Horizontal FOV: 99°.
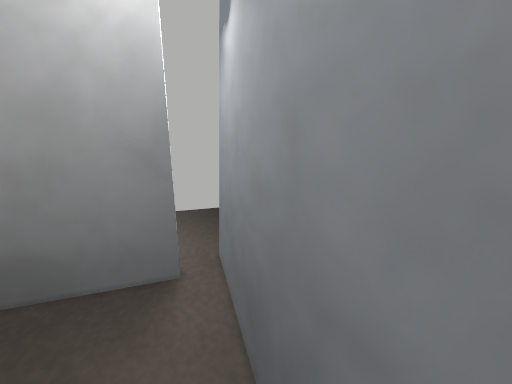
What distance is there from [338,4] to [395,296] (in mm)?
520

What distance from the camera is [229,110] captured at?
1299mm

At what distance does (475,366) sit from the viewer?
247mm

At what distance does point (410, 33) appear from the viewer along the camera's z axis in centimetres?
29.1

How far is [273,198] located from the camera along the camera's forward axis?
0.761 m

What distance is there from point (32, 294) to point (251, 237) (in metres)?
1.568

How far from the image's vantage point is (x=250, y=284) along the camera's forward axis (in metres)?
1.108

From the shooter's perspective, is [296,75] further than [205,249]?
No

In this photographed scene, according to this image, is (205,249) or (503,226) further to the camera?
(205,249)

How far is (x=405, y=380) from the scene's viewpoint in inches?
13.00

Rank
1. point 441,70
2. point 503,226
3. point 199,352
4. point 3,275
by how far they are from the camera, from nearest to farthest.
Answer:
point 503,226, point 441,70, point 199,352, point 3,275

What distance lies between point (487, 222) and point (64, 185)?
1.711 meters

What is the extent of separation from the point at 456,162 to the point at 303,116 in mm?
352

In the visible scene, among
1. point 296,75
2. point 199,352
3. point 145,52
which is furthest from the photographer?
point 199,352

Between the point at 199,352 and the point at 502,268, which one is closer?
the point at 502,268

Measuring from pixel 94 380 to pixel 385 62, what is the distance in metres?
1.697

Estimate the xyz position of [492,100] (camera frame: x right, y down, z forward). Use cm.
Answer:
(23.7, -9.2, 22.0)

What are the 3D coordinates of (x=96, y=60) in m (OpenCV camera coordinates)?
(-0.813, -0.670, 1.119)

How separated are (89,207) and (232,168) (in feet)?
3.023

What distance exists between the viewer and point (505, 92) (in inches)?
8.31

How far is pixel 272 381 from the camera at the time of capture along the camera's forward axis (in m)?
0.890

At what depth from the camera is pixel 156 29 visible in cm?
115.1

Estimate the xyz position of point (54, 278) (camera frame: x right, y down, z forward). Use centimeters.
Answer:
(-132.9, 57.1, 144.9)
